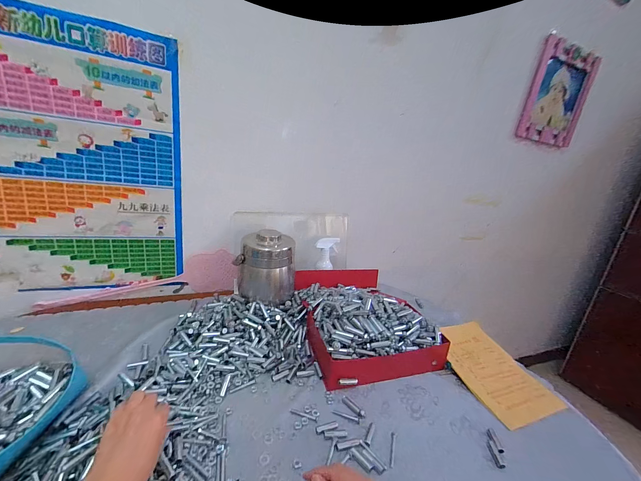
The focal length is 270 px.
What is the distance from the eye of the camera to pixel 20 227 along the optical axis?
658mm

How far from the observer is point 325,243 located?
2.988 ft

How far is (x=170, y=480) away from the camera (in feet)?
1.247

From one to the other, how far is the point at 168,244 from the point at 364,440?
0.703 metres

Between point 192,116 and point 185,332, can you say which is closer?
point 185,332

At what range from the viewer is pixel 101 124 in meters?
0.656

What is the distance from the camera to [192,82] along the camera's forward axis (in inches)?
27.80

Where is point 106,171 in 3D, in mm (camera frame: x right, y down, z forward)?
(-544, -175, 691)

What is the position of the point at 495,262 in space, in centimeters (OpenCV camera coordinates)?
(95.5, 12.2, 148.4)

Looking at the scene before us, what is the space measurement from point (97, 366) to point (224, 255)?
1.341 ft

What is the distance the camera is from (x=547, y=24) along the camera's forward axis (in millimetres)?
955

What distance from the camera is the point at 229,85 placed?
0.762 metres

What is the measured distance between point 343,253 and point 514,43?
1.007 m

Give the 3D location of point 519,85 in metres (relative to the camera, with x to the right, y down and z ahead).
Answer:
(0.762, -0.594, 1.042)

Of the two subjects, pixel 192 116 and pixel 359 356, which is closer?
pixel 359 356

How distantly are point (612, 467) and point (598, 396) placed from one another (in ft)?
5.320

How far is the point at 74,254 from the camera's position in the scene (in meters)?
0.722

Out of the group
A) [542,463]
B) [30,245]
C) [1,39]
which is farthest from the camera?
[30,245]

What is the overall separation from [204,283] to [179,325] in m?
0.221

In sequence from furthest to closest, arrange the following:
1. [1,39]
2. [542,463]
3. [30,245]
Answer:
[30,245] → [1,39] → [542,463]

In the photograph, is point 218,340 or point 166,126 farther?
point 166,126

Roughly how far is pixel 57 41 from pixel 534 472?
121.7 cm

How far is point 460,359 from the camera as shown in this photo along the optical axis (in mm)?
666
